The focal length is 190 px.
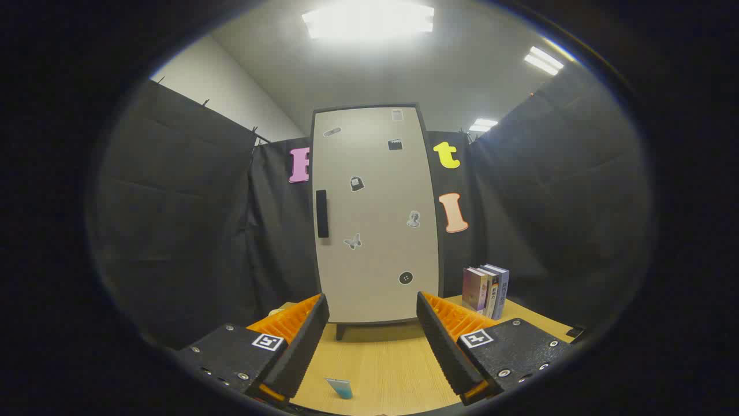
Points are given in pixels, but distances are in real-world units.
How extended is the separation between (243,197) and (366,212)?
3.524 ft

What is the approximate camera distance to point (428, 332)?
105 mm

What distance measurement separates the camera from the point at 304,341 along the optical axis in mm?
79

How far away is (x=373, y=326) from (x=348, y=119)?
774 mm

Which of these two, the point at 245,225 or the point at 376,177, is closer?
the point at 376,177

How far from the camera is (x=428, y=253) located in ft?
1.47

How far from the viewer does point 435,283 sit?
440 mm

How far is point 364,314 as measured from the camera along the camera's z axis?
1.420 ft

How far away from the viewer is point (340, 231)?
455 millimetres

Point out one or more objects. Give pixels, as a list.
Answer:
- wooden table [398, 370]

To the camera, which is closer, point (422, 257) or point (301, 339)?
point (301, 339)

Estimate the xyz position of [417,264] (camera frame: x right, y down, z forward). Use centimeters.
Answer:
(10.6, 13.8, 44.7)

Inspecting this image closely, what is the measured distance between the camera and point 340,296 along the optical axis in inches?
17.24

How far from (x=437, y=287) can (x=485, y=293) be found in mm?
216

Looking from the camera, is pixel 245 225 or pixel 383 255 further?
pixel 245 225

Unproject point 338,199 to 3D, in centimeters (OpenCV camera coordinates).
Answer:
(-8.9, -4.5, 46.2)

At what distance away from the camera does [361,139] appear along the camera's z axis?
0.48 m

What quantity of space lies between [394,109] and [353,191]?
0.32 metres
